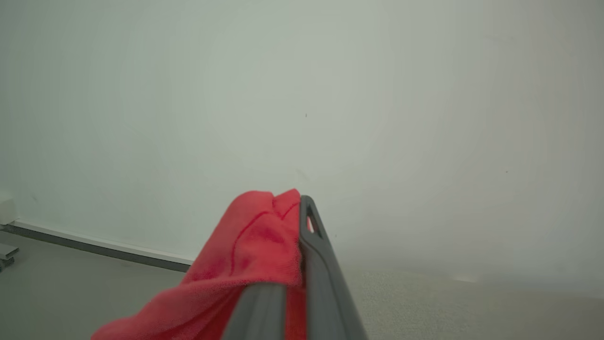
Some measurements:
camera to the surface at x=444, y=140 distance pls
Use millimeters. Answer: Its depth is about 562 mm.
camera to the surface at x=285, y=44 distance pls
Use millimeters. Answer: Its depth is about 525 mm.
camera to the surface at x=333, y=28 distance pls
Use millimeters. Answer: Its depth is about 504 mm.
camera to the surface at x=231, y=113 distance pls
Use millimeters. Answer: Its depth is about 592 mm.
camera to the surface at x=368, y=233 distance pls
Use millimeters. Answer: Its depth is about 673 mm.
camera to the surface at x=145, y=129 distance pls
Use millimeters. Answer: Its depth is about 628 mm.
